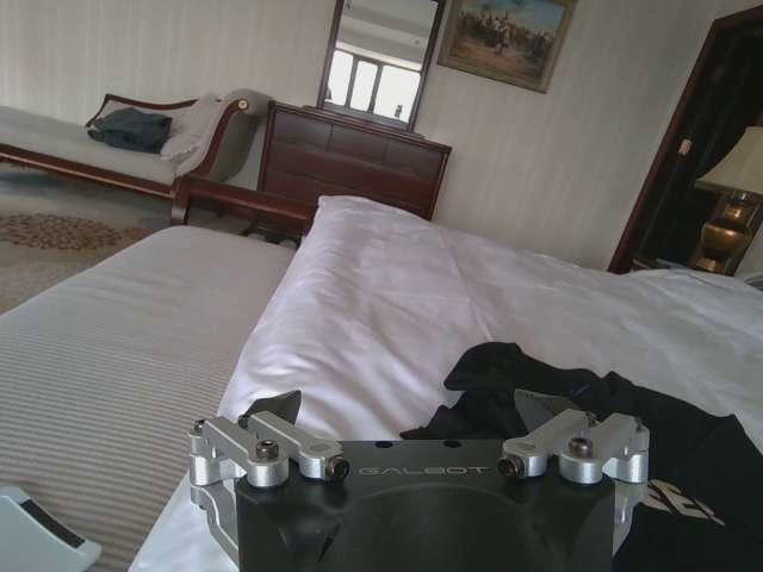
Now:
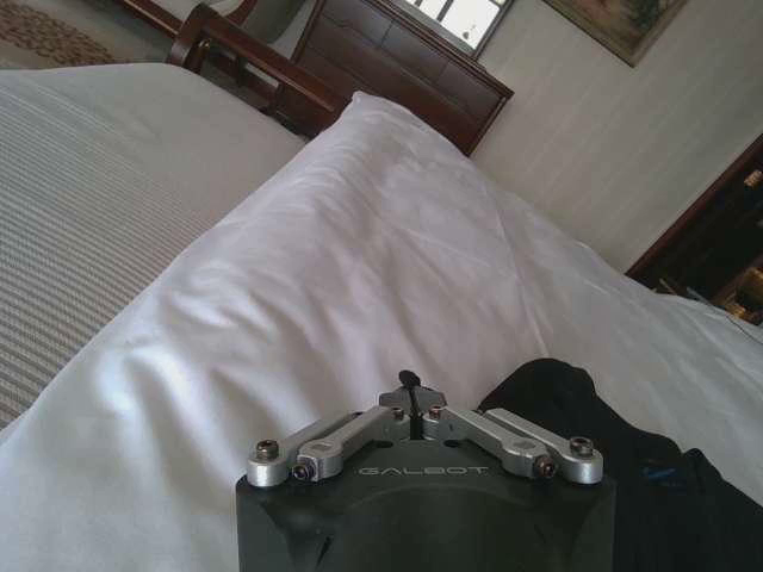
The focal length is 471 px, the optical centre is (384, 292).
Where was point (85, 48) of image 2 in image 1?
[91, 230]
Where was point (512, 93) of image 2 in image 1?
[450, 148]
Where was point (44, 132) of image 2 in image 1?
[120, 307]
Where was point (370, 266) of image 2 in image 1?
[360, 322]
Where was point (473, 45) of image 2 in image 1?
[406, 120]
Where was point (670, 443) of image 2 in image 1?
[587, 371]
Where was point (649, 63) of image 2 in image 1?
[556, 86]
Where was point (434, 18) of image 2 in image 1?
[366, 110]
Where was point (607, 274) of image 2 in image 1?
[561, 273]
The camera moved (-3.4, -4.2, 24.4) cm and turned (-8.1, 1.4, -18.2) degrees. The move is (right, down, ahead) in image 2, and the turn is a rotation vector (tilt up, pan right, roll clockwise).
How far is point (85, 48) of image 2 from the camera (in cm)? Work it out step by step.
Match in image 1: (91, 230)
Lens distortion: small
Without the rotation = (91, 230) rotated by (8.1, -1.4, 18.2) degrees = (109, 63)
Parallax in x = 109 - 85 = 24 px
Pixels from centre = 109 - 384 = -275 px
Depth = (focal length · move right - pixels from centre · move ahead) / parallax = (471 · (-3.4) - (-275) · 24.4) / 24 = (-1601.4 - (-6710)) / 24 = 5108.6 / 24 = 212.9 cm
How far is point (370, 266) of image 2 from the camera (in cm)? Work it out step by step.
Match in image 1: (360, 322)
Lens distortion: small
Without the rotation = (360, 322) rotated by (8.1, -1.4, 18.2) degrees = (351, 246)
Parallax in y = 246 - 266 = -20 px
Pixels from centre = 246 - 292 = -46 px
Depth = (focal length · move down - pixels from centre · move ahead) / parallax = (471 · (-4.2) - (-46) · 24.4) / (-20) = (-1978.2 - (-1122.4)) / (-20) = -855.8 / (-20) = 42.8 cm
